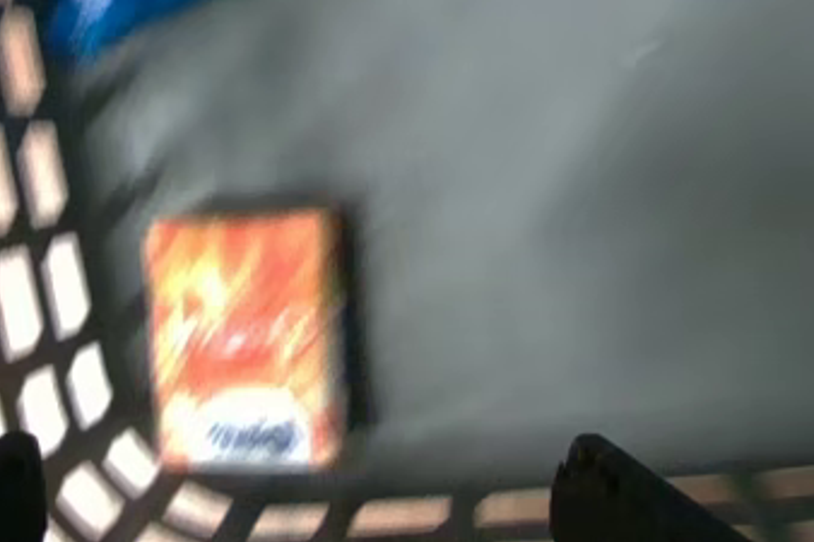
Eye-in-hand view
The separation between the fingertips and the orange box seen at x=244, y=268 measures 13.6 cm.
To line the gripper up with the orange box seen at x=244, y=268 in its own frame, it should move 1.4 cm to the left and 4.7 cm down.
